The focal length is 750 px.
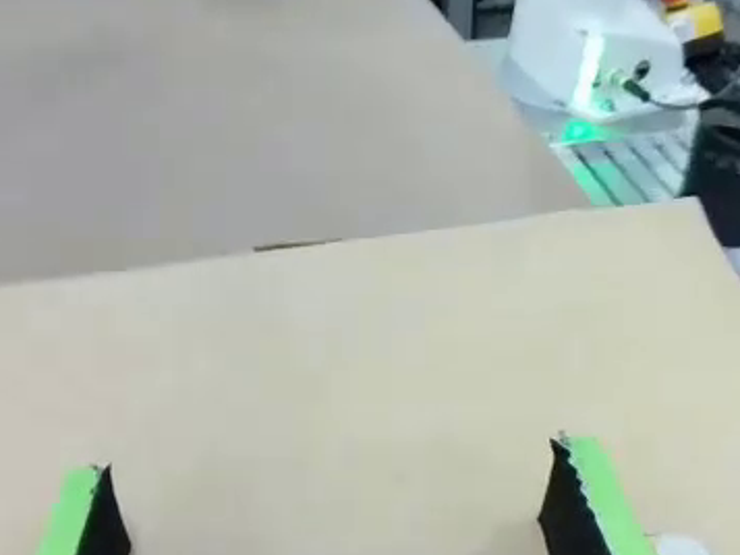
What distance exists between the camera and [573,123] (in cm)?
70.7

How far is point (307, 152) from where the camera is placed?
44.2cm

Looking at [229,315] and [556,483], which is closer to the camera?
[556,483]

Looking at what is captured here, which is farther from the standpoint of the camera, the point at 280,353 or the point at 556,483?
the point at 280,353

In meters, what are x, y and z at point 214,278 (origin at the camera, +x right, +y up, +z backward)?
(-0.044, 0.000, -0.210)

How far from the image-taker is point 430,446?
0.548ft

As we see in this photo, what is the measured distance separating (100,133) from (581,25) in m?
0.458

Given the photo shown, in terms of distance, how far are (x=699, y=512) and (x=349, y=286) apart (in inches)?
4.29

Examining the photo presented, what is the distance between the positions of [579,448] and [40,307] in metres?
0.148

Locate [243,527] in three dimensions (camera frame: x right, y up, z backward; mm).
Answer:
(-26, -53, -151)

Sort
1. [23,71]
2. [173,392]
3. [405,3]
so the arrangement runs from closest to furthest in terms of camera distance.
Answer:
[173,392] < [23,71] < [405,3]

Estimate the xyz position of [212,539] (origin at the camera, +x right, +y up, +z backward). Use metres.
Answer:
(-0.032, -0.055, -0.148)

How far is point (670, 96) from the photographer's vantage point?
2.352 feet

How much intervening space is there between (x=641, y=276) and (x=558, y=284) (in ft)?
0.087

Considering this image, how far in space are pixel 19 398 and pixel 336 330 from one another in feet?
0.275

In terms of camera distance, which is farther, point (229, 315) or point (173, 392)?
point (229, 315)

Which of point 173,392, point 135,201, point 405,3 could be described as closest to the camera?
point 173,392

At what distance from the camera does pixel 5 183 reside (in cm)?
42.1

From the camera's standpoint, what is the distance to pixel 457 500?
156 mm

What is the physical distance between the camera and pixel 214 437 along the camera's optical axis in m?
0.168

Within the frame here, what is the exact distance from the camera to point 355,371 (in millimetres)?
184

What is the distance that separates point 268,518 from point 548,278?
4.13 inches

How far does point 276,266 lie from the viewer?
0.214 meters
